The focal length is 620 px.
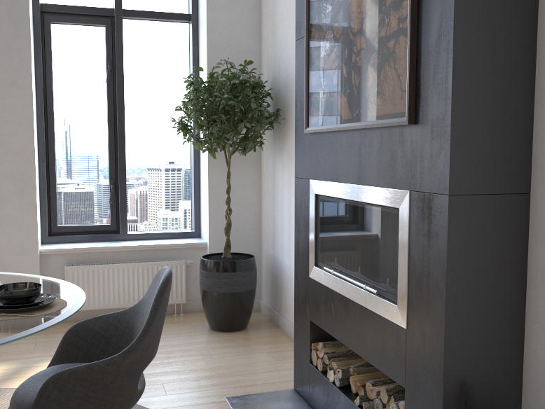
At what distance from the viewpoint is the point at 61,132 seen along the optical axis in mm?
5134

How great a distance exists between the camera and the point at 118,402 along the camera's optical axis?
2165mm

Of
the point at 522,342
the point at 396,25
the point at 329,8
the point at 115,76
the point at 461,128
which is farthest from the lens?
the point at 115,76

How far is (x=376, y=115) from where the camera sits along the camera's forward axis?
2.43 metres

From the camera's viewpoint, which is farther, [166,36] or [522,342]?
[166,36]

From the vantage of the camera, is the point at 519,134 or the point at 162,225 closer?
the point at 519,134

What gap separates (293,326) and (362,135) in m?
2.21

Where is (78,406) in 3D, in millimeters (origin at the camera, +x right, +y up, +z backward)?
(-656, -683, -2097)

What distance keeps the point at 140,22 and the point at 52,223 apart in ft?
5.97

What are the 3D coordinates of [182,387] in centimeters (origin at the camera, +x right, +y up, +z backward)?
(-51, -105, -355)

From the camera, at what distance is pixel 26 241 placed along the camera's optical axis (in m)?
4.68

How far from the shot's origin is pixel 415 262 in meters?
2.21

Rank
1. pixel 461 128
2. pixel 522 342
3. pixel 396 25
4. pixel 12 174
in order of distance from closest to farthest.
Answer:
pixel 461 128
pixel 522 342
pixel 396 25
pixel 12 174

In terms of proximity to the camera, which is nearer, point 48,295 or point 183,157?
point 48,295

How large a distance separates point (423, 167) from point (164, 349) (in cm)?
270

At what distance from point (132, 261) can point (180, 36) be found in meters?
1.96

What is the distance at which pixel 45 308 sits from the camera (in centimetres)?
226

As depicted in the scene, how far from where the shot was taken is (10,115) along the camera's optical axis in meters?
4.58

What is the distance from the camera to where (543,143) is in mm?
2027

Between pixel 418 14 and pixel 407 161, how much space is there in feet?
1.67

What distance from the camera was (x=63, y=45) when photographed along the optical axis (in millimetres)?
5088

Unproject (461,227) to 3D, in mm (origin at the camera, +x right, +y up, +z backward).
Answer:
(619, -74, -2019)

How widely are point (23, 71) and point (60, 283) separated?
8.14 ft
